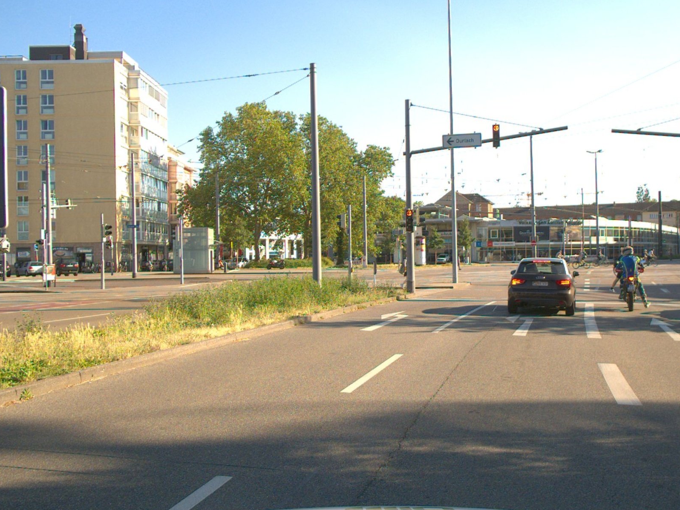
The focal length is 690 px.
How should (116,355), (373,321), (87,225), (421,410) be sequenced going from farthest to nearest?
(87,225) > (373,321) > (116,355) > (421,410)

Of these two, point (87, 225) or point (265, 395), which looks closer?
point (265, 395)

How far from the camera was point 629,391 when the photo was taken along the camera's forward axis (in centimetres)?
765

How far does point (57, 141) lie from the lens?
78.6 meters

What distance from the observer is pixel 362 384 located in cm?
804

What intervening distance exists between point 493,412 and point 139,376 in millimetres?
4362

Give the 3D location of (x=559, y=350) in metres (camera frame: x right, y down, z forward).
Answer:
(3.48, 1.45, 10.80)

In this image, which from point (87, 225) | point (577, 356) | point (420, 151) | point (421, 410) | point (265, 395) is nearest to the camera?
point (421, 410)

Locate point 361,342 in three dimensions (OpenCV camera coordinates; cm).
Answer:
(37, 143, 1180)

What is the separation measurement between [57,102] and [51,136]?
3.68 meters

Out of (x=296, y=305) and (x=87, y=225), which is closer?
(x=296, y=305)

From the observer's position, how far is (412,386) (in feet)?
26.0

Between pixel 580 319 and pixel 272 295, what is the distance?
7656 millimetres

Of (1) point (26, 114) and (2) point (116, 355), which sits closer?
(2) point (116, 355)

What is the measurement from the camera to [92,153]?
257 ft

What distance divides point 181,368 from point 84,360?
3.94 ft

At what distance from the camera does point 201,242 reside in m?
66.7

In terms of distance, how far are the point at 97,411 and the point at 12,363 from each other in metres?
2.70

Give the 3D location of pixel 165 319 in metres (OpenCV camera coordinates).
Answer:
(-3.58, 1.25, 14.21)

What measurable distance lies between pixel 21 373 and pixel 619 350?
859 centimetres

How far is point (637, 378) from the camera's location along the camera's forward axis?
8.43m

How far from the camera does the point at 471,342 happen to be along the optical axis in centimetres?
1182

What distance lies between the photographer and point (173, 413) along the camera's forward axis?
21.5ft
